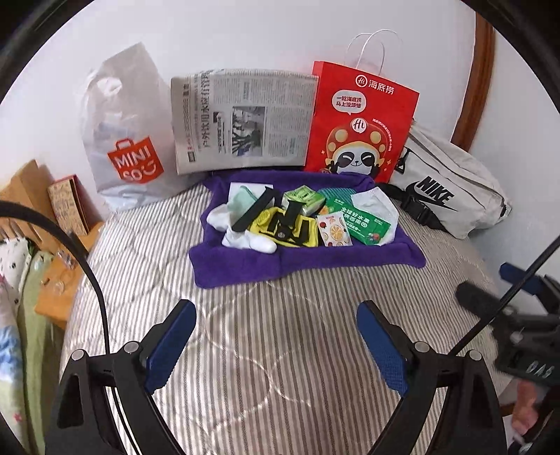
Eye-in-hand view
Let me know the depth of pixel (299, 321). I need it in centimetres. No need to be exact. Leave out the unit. 26
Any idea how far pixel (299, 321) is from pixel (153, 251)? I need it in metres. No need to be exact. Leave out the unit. 0.25
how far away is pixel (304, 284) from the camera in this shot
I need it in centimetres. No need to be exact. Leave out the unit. 30
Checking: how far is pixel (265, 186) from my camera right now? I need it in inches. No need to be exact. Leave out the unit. 15
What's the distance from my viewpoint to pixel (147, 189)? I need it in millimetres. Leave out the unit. 348
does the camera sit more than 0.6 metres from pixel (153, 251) nope
